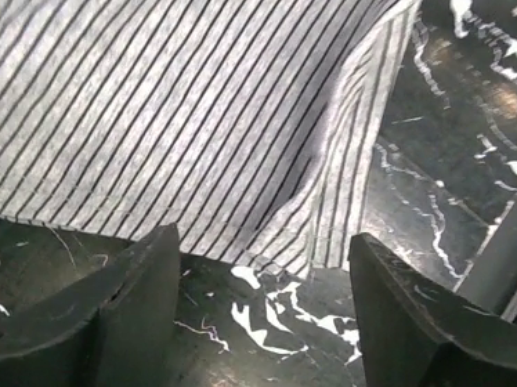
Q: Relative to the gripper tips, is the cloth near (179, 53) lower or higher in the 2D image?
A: higher
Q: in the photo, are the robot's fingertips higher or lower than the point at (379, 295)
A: higher
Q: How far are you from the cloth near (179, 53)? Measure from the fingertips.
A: 10.7 cm
